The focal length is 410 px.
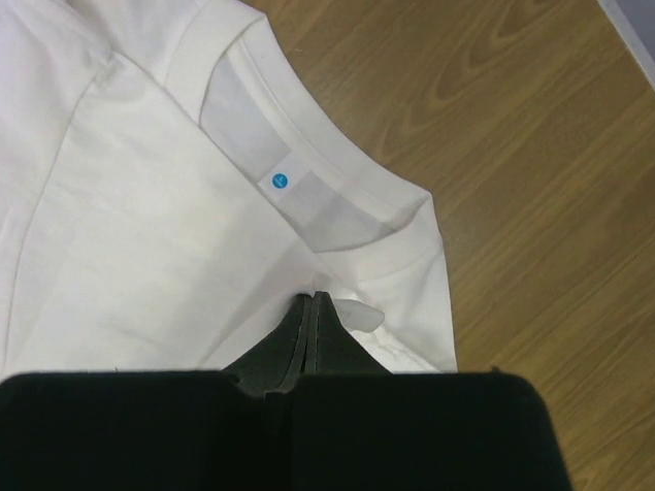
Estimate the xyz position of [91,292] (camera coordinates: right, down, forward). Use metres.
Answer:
(-0.140, 0.028, 0.238)

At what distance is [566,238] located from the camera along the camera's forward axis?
0.862 ft

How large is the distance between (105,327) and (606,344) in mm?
334

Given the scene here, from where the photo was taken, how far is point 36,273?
0.233 metres

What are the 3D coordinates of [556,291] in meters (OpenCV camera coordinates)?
(0.154, 0.031, 0.270)

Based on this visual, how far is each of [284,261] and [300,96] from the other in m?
0.096

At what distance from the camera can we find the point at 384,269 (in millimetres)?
247

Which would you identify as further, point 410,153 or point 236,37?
point 410,153

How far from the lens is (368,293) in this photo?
0.248 meters

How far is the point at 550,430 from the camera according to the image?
0.032m

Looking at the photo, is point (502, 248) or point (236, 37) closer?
point (236, 37)

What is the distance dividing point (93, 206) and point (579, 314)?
1.040 feet

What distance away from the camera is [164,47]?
217mm

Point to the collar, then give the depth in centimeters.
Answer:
(319, 125), 23.4 centimeters

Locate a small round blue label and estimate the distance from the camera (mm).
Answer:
[280,182], 237 mm

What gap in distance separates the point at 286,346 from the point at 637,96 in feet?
0.920

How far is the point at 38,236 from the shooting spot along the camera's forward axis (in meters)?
0.229

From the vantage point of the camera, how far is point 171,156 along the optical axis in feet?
0.749
